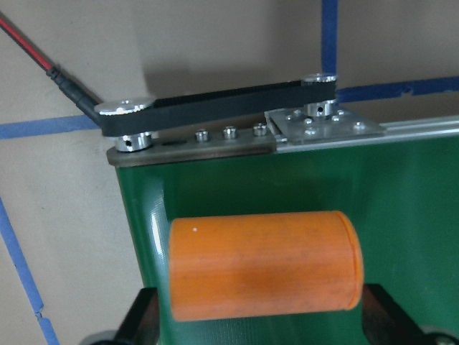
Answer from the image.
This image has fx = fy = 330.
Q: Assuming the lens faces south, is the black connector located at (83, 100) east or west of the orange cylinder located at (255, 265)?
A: East
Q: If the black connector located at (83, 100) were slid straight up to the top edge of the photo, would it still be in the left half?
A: Yes
